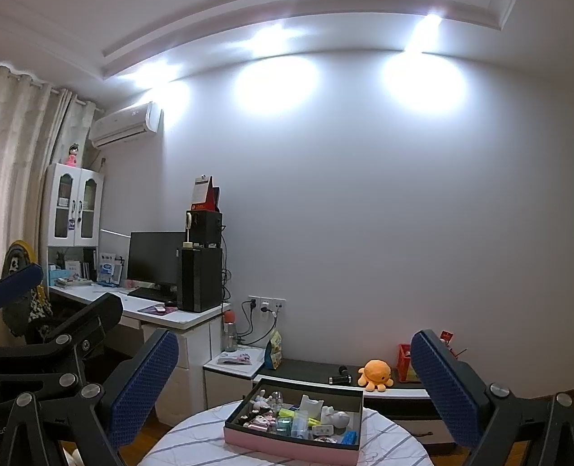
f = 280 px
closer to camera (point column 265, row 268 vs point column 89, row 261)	point column 265, row 268
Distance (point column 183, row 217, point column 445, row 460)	2.3 m
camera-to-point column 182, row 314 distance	1.4 m
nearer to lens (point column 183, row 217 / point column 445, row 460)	point column 445, row 460
